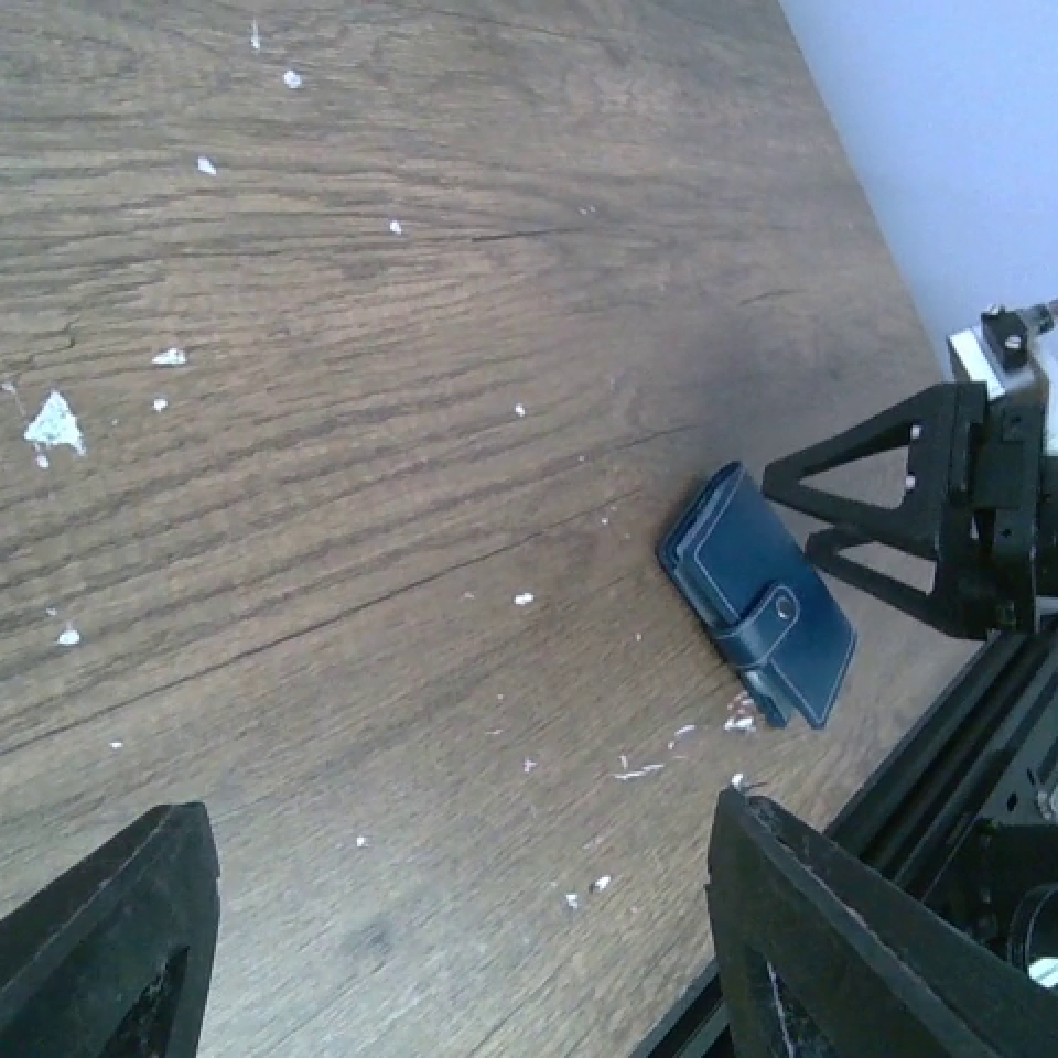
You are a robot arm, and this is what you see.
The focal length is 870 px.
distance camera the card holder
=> 37.2cm.
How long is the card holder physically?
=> 11.4cm.
